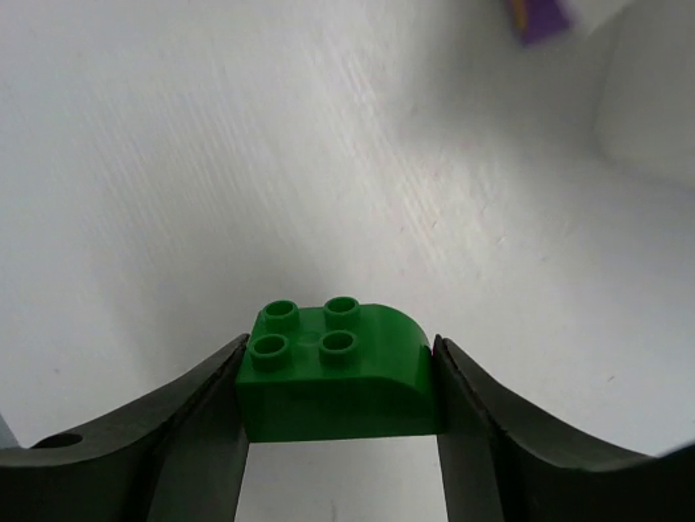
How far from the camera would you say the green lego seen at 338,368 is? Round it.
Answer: 11 cm
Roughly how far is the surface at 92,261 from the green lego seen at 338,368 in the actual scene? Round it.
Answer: 21 cm
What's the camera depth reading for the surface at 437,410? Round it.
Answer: 12 cm
